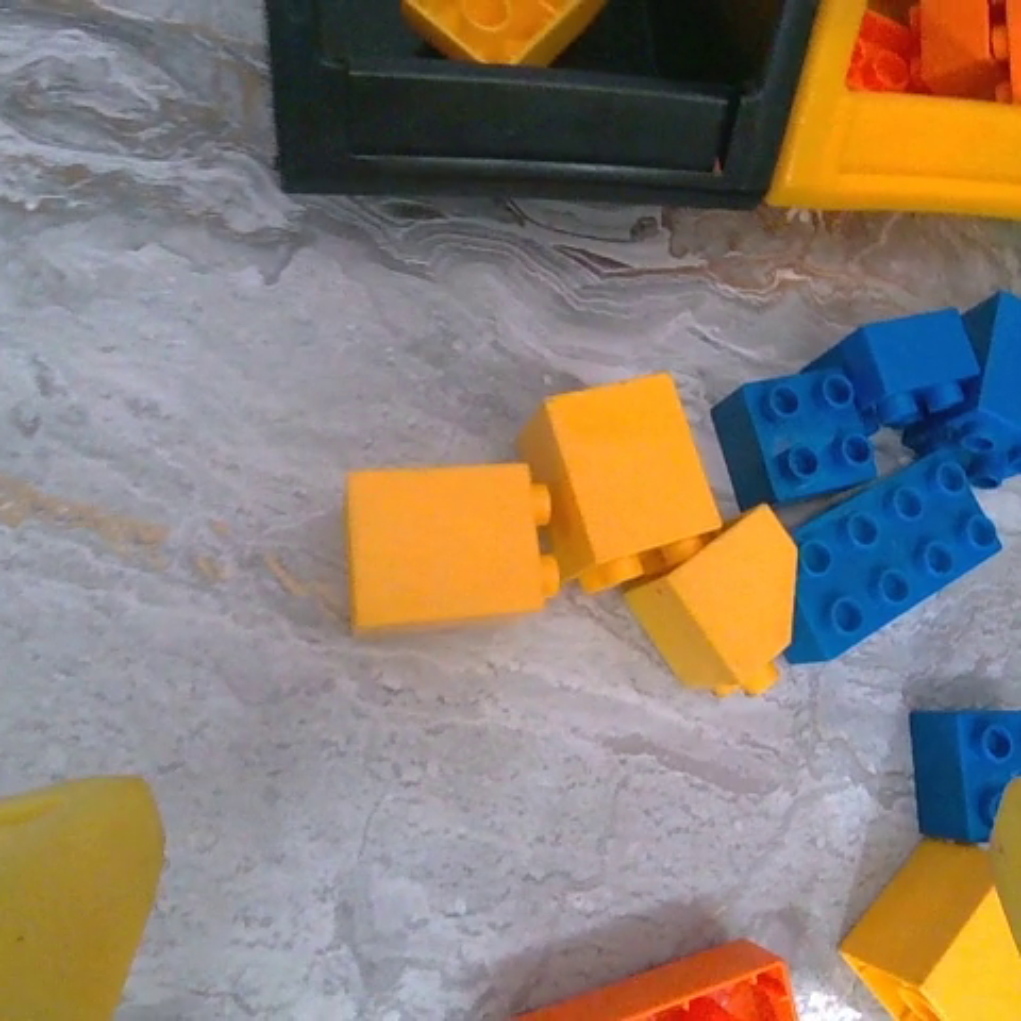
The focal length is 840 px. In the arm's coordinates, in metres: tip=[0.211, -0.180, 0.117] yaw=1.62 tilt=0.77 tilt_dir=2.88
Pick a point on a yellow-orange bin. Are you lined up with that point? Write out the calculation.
Yellow-orange bin: at (862, 149)
Where the gripper would land if it went straight down: (443, 784)
Gap right in the picture ≈ 0.095 m
Gap up in the picture ≈ 0.156 m
Picture right, in the arm's axes = (cos(yaw), sin(yaw)) = (cos(1.62), sin(1.62)) = (-0.049, 0.999)
Picture up, in the arm's axes = (-sin(yaw), cos(yaw)) = (-0.999, -0.049)
Move = gap right × picture right + gap up × picture up = 0.095 × (-0.049, 0.999) + 0.156 × (-0.999, -0.049) = (-0.160, 0.087) m
Goal = tip + move = (0.211, -0.180) + (-0.160, 0.087) = (0.051, -0.093) m
Length of the move = √((-0.160)² + 0.087²) = 0.182 m
Lined up (within 0.02 m)? 0.182 ≥ 0.02, so no
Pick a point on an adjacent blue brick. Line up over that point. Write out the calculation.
Adjacent blue brick: at (971, 754)
Where the gripper would land if it went straight down: (443, 784)
Gap right in the picture ≈ 0.127 m
Gap up in the picture ≈ 0.007 m
Picture right, in the arm's axes = (cos(yaw), sin(yaw)) = (cos(1.62), sin(1.62)) = (-0.049, 0.999)
Picture up, in the arm's axes = (-sin(yaw), cos(yaw)) = (-0.999, -0.049)
Move = gap right × picture right + gap up × picture up = 0.127 × (-0.049, 0.999) + 0.007 × (-0.999, -0.049) = (-0.013, 0.127) m
Goal = tip + move = (0.211, -0.180) + (-0.013, 0.127) = (0.198, -0.053) m
Length of the move = √((-0.013)² + 0.127²) = 0.128 m
Lined up to begin with (within 0.02 m)? 0.128 ≥ 0.02, so no
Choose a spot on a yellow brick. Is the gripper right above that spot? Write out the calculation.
Yellow brick: at (715, 615)
Where the gripper would land if it went straight down: (443, 784)
Gap right in the picture ≈ 0.054 m
Gap up in the picture ≈ 0.036 m
Picture right, in the arm's axes = (cos(yaw), sin(yaw)) = (cos(1.62), sin(1.62)) = (-0.049, 0.999)
Picture up, in the arm's axes = (-sin(yaw), cos(yaw)) = (-0.999, -0.049)
Move = gap right × picture right + gap up × picture up = 0.054 × (-0.049, 0.999) + 0.036 × (-0.999, -0.049) = (-0.039, 0.052) m
Goal = tip + move = (0.211, -0.180) + (-0.039, 0.052) = (0.172, -0.128) m
Length of the move = √((-0.039)² + 0.052²) = 0.065 m
Lined up (within 0.02 m)? 0.065 ≥ 0.02, so no
